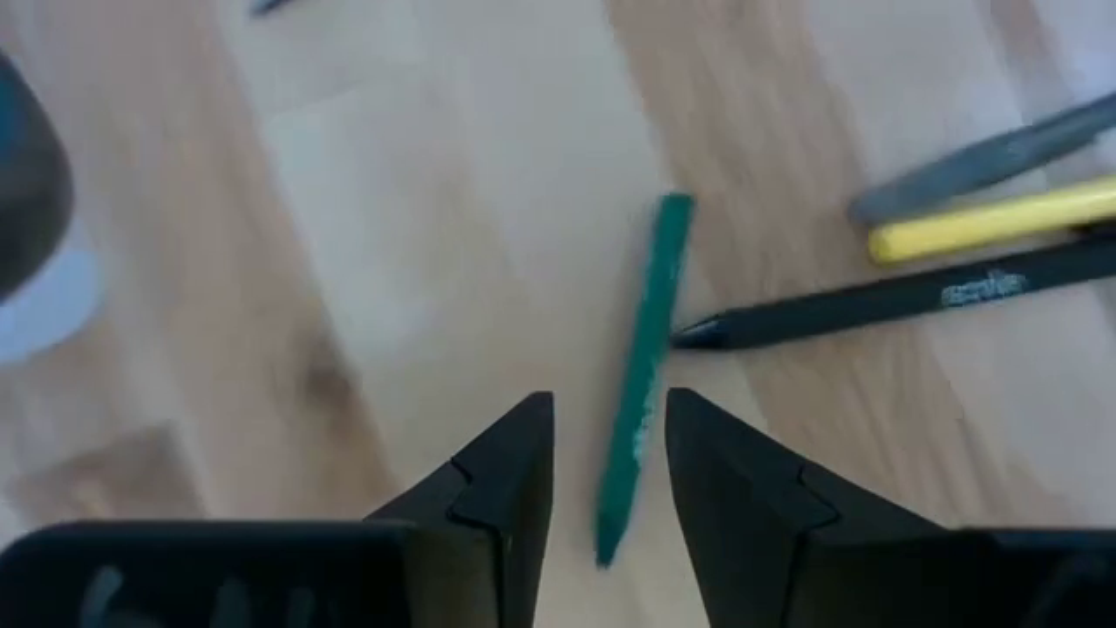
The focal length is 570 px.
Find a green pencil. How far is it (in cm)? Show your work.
Position in the image: (640, 374)
Edges: (603, 565), (679, 194)
Apparent size = sqrt((679 - 603)^2 + (565 - 194)^2) = 379 px
True size: about 8.9 cm
Distance from the camera = focal length * true size / apparent size = 570 * 8.9 / 379 = 13.4 cm
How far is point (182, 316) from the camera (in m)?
0.132
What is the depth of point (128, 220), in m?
0.132
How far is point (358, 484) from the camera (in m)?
0.132
